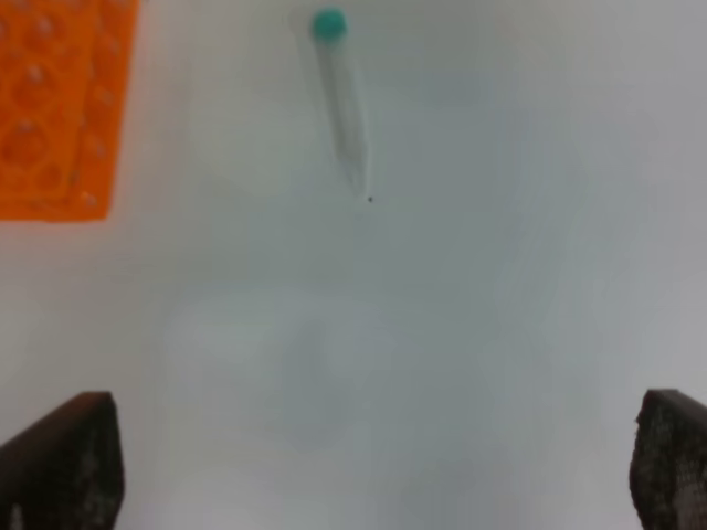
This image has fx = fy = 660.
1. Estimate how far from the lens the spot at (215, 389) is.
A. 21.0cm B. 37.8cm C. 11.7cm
B
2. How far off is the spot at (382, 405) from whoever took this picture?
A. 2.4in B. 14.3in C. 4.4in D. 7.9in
B
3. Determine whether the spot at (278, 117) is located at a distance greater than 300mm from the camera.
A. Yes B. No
A
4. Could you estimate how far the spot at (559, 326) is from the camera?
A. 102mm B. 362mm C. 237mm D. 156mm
B
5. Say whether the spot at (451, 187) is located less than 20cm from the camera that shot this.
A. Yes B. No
B
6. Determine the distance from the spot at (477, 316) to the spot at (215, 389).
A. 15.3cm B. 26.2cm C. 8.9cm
A
